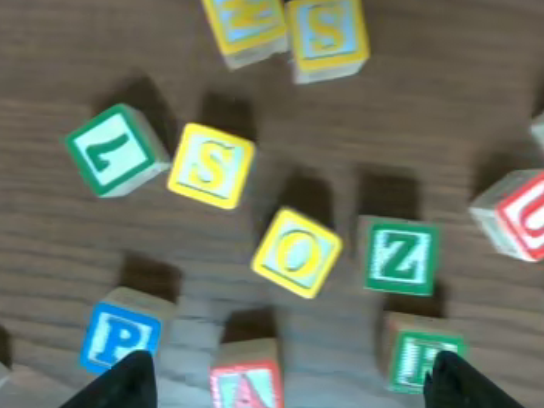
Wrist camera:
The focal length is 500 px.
Q: Setting something down next to the blue-lettered cube at x=132, y=316 but not between the blue-lettered cube at x=132, y=316 and the yellow cube at x=214, y=156, which side of the blue-lettered cube at x=132, y=316 should it go, right or left?
A: left
Q: If the image were rotated 180 degrees, which side of the blue-lettered cube at x=132, y=316 would the yellow cube at x=214, y=156 be on, left or right?
A: left
Q: If the photo is cropped starting at the lower edge, would the blue-lettered cube at x=132, y=316 be removed before the yellow cube at x=214, y=156?
A: yes
